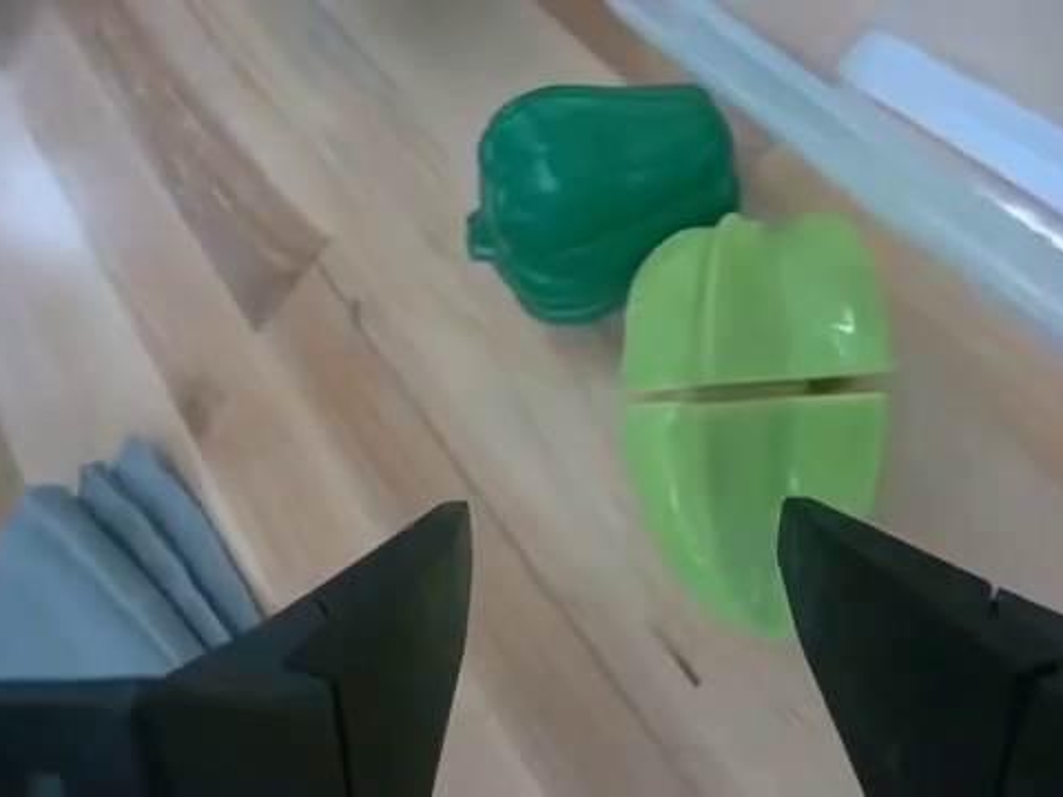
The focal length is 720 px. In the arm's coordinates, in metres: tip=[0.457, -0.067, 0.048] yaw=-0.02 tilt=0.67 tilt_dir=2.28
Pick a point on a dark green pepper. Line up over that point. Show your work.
Dark green pepper: at (601, 198)
Where the gripper would land: (680, 517)
Offset right in the picture ≈ -0.014 m
Offset up in the picture ≈ 0.061 m
Picture right, in the arm's axes = (cos(yaw), sin(yaw)) = (cos(-0.02), sin(-0.02)) = (1.000, -0.020)
Picture up, in the arm's axes = (-sin(yaw), cos(yaw)) = (0.020, 1.000)
Move = offset right × picture right + offset up × picture up = -0.014 × (1.000, -0.020) + 0.061 × (0.020, 1.000) = (-0.013, 0.061) m
Target = tip + move = (0.457, -0.067) + (-0.013, 0.061) = (0.444, -0.006) m
Distance to move = √((-0.013)² + 0.061²) = 0.062 m
Lined up already (within 0.02 m)? 0.062 ≥ 0.02, so no
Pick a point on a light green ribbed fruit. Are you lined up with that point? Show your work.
Light green ribbed fruit: at (756, 410)
Where the gripper would land: (680, 517)
Offset right in the picture ≈ 0.014 m
Offset up in the picture ≈ 0.018 m
Picture right, in the arm's axes = (cos(yaw), sin(yaw)) = (cos(-0.02), sin(-0.02)) = (1.000, -0.020)
Picture up, in the arm's axes = (-sin(yaw), cos(yaw)) = (0.020, 1.000)
Move = offset right × picture right + offset up × picture up = 0.014 × (1.000, -0.020) + 0.018 × (0.020, 1.000) = (0.014, 0.018) m
Target = tip + move = (0.457, -0.067) + (0.014, 0.018) = (0.471, -0.049) m
Distance to move = √(0.014² + 0.018²) = 0.023 m
Lined up (within 0.02 m)? 0.023 ≥ 0.02, so no
